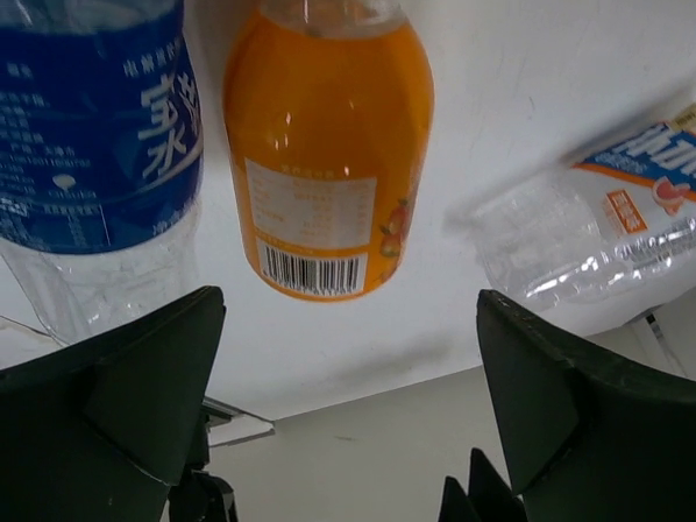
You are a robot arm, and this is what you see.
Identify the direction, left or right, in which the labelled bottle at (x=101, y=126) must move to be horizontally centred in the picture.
right
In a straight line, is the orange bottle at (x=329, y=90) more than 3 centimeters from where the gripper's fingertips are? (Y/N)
Y
